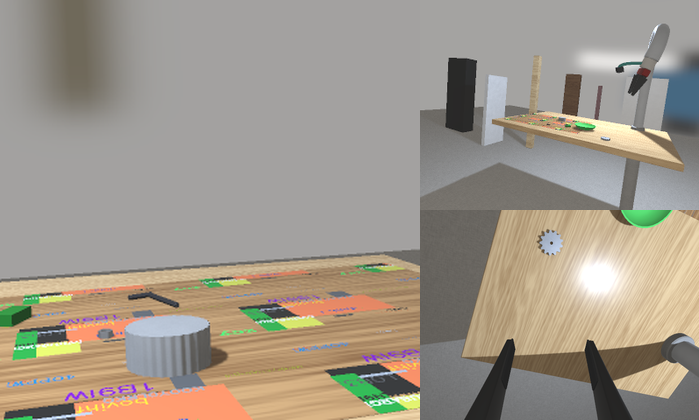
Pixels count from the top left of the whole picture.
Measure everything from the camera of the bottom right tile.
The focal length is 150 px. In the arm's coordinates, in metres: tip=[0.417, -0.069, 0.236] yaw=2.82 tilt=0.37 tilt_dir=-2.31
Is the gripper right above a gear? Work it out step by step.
Gear: at (554, 241)
Going straight down, the gripper lands at: (533, 281)
Offset right in the image ≈ 0.043 m
Offset up in the image ≈ 0.081 m
Image right, in the arm's axes = (cos(yaw), sin(yaw)) = (cos(2.82), sin(2.82)) = (-0.949, 0.316)
Image up, in the arm's axes = (-sin(yaw), cos(yaw)) = (-0.316, -0.949)
Move = offset right * image right + offset up * image up = 0.043 * (-0.949, 0.316) + 0.081 * (-0.316, -0.949) = (-0.066, -0.063) m
Goal = tip + move = (0.417, -0.069) + (-0.066, -0.063) = (0.351, -0.132) m
Length of the move = sqrt((-0.066)^2 + (-0.063)^2) = 0.091 m
Lined up (within 0.02 m)? 0.091 >= 0.02, so no
